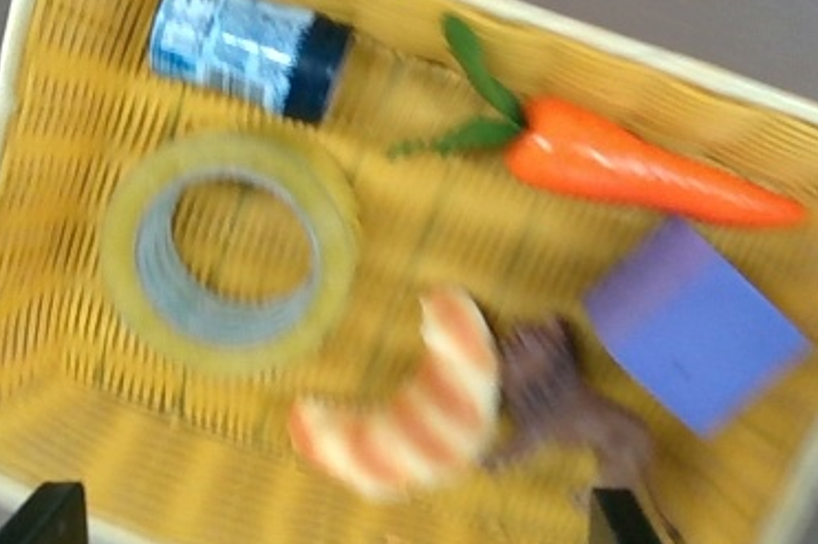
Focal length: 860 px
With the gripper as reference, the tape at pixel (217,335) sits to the left.
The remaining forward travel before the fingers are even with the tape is twenty-three centimetres.
